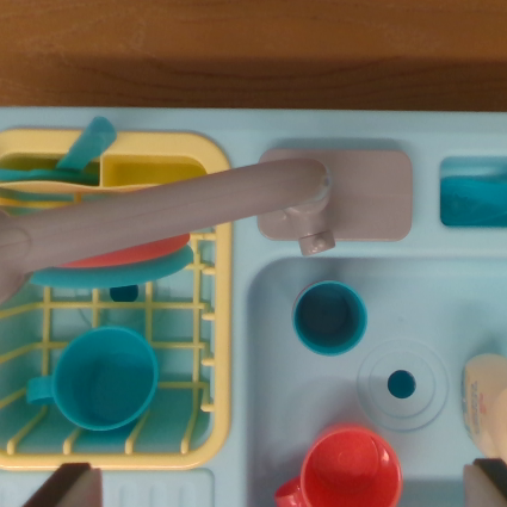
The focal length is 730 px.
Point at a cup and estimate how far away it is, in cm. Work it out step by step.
Position in the image: (103, 382)
Edges: (65, 347), (132, 420)
Apparent size = √((132 − 65)² + (420 − 347)²) = 99 px
Actual size ≈ 6.1 cm
Distance from the camera = focal length × actual size ÷ apparent size = 730 × 6.1 ÷ 99 = 45.0 cm
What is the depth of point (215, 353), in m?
0.394
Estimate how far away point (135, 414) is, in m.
0.399
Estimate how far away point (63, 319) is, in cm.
45.9
